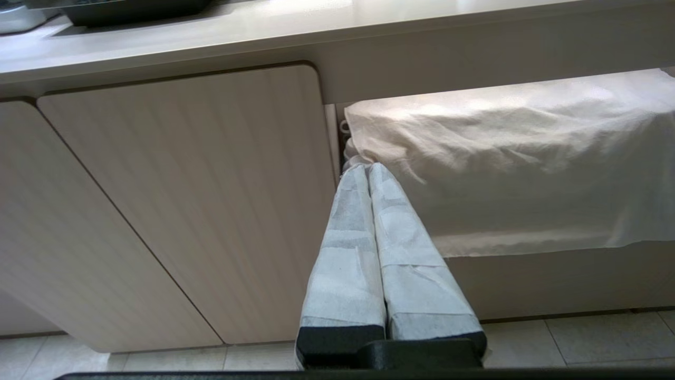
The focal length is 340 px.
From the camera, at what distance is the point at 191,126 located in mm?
509

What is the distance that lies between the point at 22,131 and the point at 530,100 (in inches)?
37.46

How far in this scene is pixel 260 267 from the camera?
30.07 inches

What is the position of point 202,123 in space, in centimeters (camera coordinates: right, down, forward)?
(-20.3, -10.6, 50.6)

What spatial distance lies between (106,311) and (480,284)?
0.972 m

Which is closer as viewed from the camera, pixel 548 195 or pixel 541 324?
pixel 548 195

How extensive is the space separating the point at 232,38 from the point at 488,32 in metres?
0.331

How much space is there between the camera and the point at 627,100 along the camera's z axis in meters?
0.730

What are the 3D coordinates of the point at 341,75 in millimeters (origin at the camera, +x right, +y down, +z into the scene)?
(4, -166, 478)

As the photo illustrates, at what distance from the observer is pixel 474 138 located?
748 mm

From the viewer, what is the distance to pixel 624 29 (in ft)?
1.446

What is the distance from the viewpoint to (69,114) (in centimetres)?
49.5

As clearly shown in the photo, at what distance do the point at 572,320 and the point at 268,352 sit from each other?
915mm

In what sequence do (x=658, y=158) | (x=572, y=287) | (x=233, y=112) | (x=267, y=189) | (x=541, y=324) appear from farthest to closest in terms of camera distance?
(x=541, y=324) > (x=572, y=287) > (x=658, y=158) > (x=267, y=189) > (x=233, y=112)

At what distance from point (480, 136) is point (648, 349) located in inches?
31.71

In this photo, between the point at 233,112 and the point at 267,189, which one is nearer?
the point at 233,112

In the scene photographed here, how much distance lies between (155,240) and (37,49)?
36.8 centimetres

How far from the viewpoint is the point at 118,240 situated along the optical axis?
27.33 inches

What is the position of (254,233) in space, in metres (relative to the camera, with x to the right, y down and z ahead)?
(-0.167, 0.077, 0.682)

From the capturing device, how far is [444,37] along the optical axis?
44.1cm

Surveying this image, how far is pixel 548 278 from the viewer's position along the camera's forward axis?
860 millimetres

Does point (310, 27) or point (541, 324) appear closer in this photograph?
point (310, 27)

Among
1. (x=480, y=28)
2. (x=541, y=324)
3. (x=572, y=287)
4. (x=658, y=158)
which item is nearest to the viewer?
(x=480, y=28)
